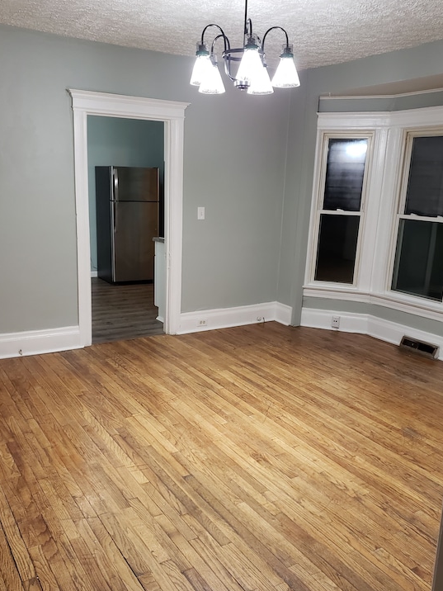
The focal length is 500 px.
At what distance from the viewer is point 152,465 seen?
282 cm

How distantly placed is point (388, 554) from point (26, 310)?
3.43 metres

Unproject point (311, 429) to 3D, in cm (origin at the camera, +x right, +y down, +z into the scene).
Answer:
(60, 89, 331)

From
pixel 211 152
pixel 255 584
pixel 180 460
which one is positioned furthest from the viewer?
pixel 211 152

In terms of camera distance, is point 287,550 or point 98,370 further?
point 98,370

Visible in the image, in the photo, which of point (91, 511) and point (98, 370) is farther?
point (98, 370)

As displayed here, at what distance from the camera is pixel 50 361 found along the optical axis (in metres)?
4.33

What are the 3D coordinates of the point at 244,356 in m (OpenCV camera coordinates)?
(0.22, 0.57, 4.66)

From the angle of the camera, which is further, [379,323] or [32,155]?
[379,323]

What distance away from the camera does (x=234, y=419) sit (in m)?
3.42

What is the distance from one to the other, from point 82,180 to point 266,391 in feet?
7.92

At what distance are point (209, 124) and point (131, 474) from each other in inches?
138

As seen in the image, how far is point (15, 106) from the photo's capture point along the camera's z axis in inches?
160

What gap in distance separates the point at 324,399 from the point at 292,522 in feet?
5.01

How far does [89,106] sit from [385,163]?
9.55ft

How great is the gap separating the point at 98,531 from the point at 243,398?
169cm

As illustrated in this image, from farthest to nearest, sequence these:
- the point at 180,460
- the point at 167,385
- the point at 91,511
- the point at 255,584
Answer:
the point at 167,385
the point at 180,460
the point at 91,511
the point at 255,584

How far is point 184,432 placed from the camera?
3208 millimetres

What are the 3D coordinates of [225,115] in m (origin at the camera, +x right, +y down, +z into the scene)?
(0.04, -1.80, 5.05)

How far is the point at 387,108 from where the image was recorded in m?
5.03

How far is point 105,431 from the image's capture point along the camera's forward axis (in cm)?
319

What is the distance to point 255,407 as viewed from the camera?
362 cm

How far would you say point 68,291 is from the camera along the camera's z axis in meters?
4.56
